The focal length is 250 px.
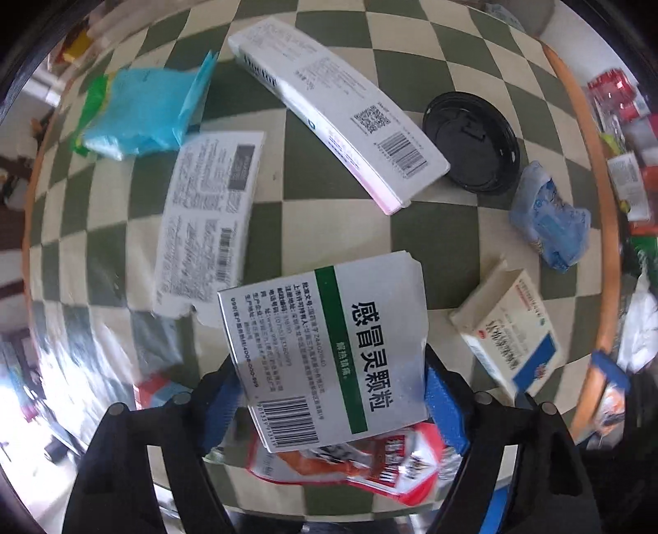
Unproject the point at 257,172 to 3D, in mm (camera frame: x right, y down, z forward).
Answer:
(-47, -68, 146)

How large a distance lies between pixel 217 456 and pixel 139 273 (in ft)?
0.533

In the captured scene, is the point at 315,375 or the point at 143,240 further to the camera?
the point at 143,240

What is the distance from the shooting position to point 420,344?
9.1 centimetres

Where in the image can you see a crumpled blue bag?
[547, 213]

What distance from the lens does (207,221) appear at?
14.6 centimetres

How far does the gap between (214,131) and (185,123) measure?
0.025 meters

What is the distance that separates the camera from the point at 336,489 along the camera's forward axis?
0.161m

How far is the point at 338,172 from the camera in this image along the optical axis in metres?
0.146

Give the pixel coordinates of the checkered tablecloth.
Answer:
(288, 171)

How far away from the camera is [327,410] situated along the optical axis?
8.9 cm

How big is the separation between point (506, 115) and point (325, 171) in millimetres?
172

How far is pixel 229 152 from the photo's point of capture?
14.4cm

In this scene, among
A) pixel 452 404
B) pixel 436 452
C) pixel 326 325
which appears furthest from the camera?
pixel 436 452

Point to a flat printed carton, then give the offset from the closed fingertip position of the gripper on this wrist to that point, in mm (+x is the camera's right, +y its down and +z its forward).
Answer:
[209,217], offset (-78, -74, 16)

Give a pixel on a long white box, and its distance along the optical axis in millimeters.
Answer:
(341, 127), 119 millimeters

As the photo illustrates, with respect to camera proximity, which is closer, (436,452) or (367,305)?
(367,305)

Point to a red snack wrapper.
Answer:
[370,464]

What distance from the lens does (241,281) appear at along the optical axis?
151 millimetres

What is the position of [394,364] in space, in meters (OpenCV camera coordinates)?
(0.024, 0.033, 0.091)

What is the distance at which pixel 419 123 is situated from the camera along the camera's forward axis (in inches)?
5.67

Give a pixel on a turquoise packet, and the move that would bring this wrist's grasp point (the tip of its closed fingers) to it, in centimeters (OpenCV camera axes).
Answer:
[144, 114], offset (-14.0, -15.9, -1.1)

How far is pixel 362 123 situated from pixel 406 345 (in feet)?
0.376
